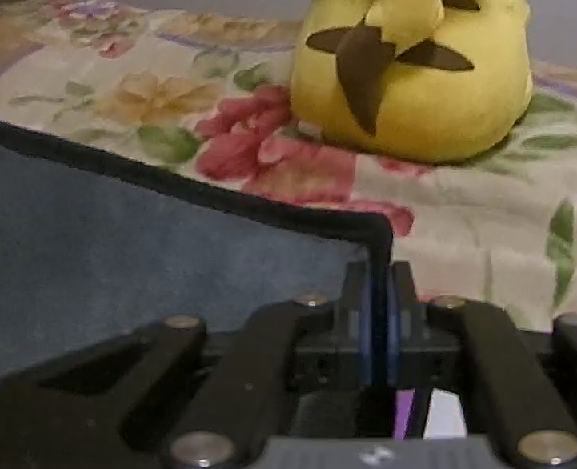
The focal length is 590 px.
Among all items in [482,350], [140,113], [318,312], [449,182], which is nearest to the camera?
[482,350]

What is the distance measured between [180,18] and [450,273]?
0.65 metres

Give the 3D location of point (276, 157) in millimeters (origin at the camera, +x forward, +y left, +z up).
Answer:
(536, 11, 70)

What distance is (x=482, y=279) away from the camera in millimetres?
401

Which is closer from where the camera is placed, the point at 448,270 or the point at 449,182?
the point at 448,270

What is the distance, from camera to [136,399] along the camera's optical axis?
0.07 metres

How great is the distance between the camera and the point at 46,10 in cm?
85.8

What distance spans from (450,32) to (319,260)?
382 millimetres

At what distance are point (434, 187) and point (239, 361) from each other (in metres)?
0.44

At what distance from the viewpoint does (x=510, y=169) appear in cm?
51.4

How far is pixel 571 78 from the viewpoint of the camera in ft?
2.21

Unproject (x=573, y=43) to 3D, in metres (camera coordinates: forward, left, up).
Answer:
(1.320, -0.718, 0.472)

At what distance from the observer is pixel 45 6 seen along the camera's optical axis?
0.88 m

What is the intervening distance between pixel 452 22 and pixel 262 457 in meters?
0.49

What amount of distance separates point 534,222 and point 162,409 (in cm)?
43.3

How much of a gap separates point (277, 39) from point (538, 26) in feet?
2.88

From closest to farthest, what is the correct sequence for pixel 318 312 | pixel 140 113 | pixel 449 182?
pixel 318 312 < pixel 449 182 < pixel 140 113

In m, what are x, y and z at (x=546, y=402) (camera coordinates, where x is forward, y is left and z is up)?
(0.066, -0.030, -0.022)

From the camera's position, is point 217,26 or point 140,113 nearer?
point 140,113

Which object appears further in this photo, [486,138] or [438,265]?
[486,138]

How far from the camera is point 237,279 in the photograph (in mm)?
179

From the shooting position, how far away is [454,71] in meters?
0.48

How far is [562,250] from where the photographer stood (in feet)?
1.39
